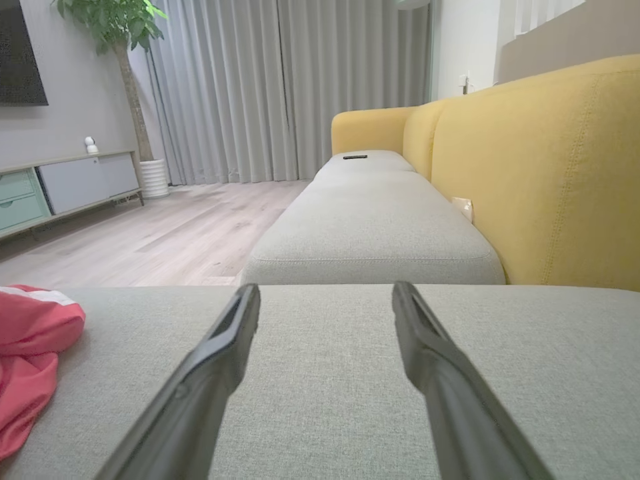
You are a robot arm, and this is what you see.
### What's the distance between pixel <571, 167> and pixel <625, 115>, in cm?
9.4 centimetres

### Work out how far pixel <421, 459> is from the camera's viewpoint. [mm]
209 millimetres

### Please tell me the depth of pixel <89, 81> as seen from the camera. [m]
2.891 metres

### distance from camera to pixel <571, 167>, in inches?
20.6 inches

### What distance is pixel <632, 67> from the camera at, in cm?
48.8 centimetres

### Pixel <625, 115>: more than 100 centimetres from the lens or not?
No

